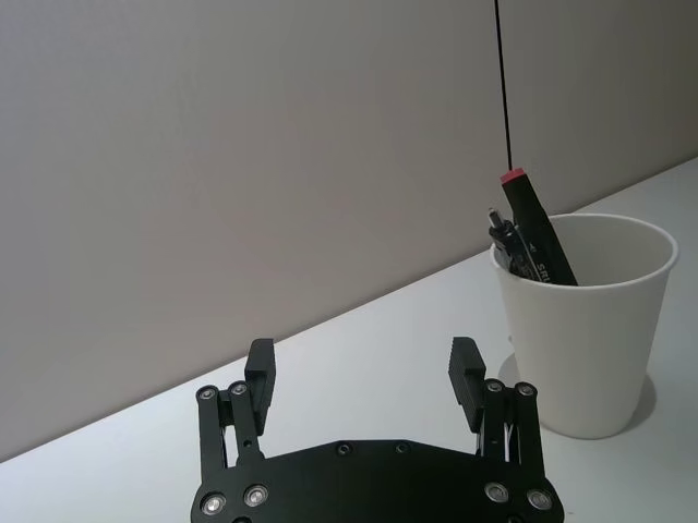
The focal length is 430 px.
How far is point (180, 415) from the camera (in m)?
0.356
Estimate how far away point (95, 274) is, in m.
0.348
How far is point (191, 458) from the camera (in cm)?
31.0
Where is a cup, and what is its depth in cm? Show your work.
Position in the image: (582, 338)
Endpoints: (503, 300), (652, 341)
Size in pixels = sqrt((652 - 503)**2 + (341 - 300)**2) = 155 px
Physical size ~ 7.5 cm
Distance = focal length * physical size / size in pixels = 430 * 7.5 / 155 = 20.8 cm
